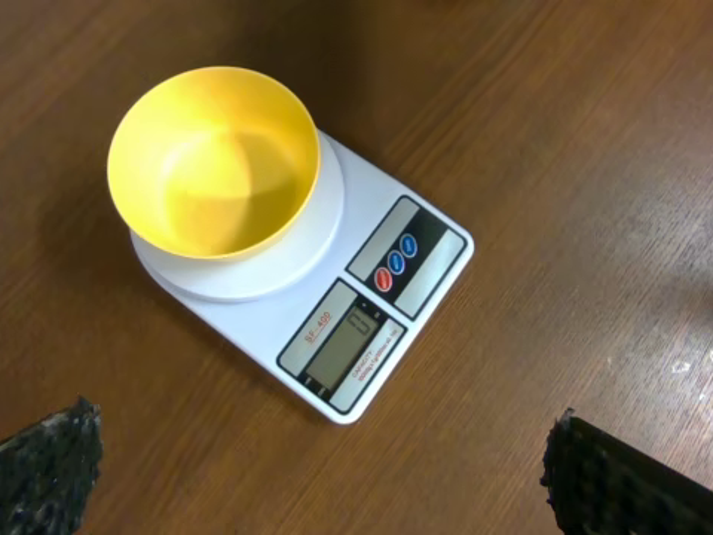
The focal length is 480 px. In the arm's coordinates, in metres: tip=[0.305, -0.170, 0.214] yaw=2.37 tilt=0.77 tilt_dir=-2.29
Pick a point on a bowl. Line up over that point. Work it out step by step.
Bowl: pixel (213, 164)
Going straight down, the gripper lands at: (345, 428)
Error right in the picture ≈ -0.087 m
Error up in the picture ≈ 0.164 m
Picture right, in the arm's axes = (cos(yaw), sin(yaw)) = (cos(2.37), sin(2.37)) = (-0.717, 0.697)
Picture up, in the arm's axes = (-sin(yaw), cos(yaw)) = (-0.697, -0.717)
Move = error right × picture right + error up × picture up = -0.087 × (-0.717, 0.697) + 0.164 × (-0.697, -0.717) = (-0.052, -0.178) m
New position = tip + move = (0.305, -0.170) + (-0.052, -0.178) = (0.253, -0.348) m
Distance to move = √((-0.052)² + (-0.178)²) = 0.185 m
Lined up before the move (within 0.02 m)? 0.185 ≥ 0.02, so no
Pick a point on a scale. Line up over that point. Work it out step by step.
Scale: pixel (373, 321)
Going straight down, the gripper lands at: (345, 428)
Error right in the picture ≈ 0.017 m
Error up in the picture ≈ 0.066 m
Picture right, in the arm's axes = (cos(yaw), sin(yaw)) = (cos(2.37), sin(2.37)) = (-0.717, 0.697)
Picture up, in the arm's axes = (-sin(yaw), cos(yaw)) = (-0.697, -0.717)
Move = error right × picture right + error up × picture up = 0.017 × (-0.717, 0.697) + 0.066 × (-0.697, -0.717) = (-0.058, -0.035) m
New position = tip + move = (0.305, -0.170) + (-0.058, -0.035) = (0.247, -0.205) m
Distance to move = √((-0.058)² + (-0.035)²) = 0.068 m
Lined up before the move (within 0.02 m)? 0.068 ≥ 0.02, so no
